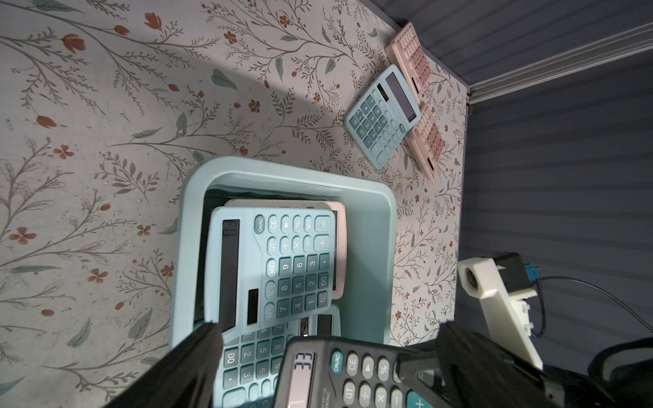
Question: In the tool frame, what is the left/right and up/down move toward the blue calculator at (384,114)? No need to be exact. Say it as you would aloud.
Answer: right: eleven centimetres and up: three centimetres

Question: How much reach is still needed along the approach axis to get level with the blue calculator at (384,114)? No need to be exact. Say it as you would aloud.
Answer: thirty-nine centimetres

